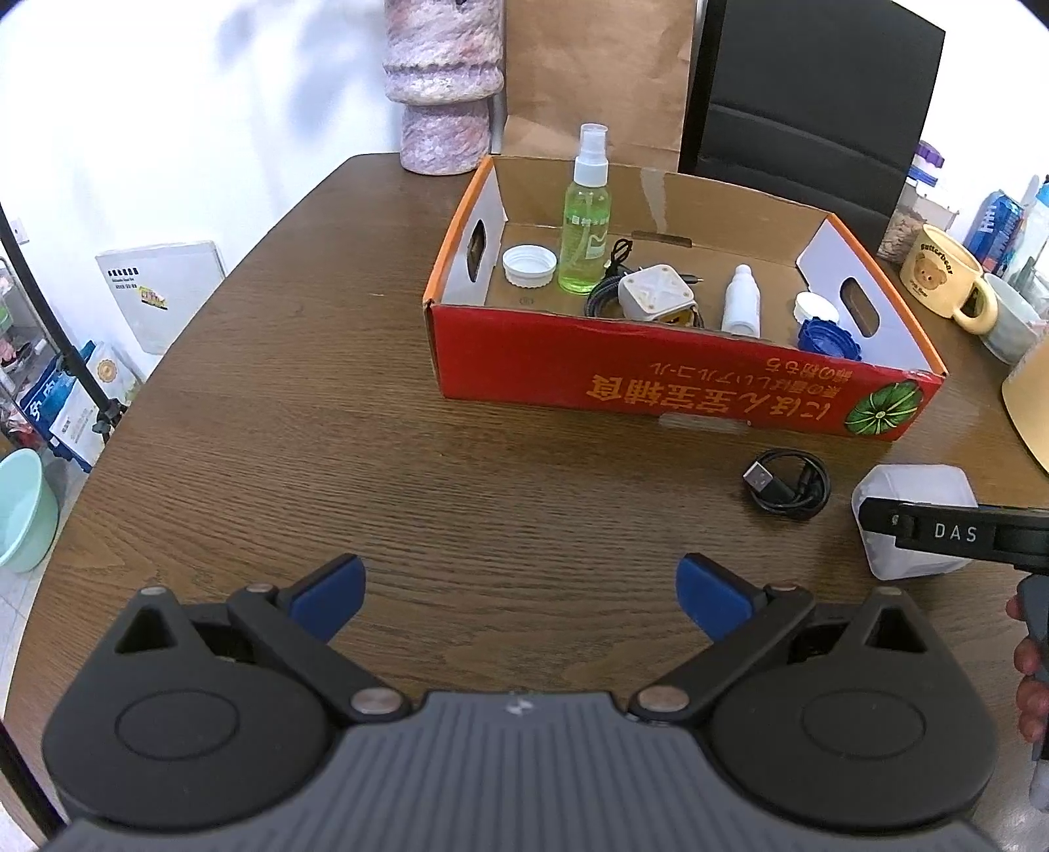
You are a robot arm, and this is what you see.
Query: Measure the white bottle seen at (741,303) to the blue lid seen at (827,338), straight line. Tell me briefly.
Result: Around 3.1 inches.
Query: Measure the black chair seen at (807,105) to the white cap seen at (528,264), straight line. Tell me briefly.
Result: Around 14.1 inches.
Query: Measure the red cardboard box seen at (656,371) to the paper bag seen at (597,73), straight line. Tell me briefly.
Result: Around 15.6 inches.
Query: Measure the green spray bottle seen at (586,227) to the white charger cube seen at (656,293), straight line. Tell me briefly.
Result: Around 2.6 inches.
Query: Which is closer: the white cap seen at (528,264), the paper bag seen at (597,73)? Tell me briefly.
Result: The white cap, it seems.
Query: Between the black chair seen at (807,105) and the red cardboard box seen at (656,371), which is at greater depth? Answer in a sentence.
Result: The black chair, it's more distant.
